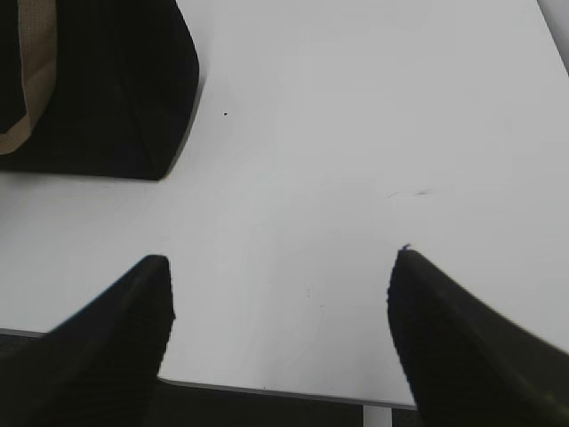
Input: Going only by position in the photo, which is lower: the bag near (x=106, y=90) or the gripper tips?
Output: The gripper tips
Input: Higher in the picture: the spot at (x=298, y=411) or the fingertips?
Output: The fingertips
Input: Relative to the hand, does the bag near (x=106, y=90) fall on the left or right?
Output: Left
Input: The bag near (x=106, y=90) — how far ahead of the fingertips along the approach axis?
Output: Around 25.6 cm
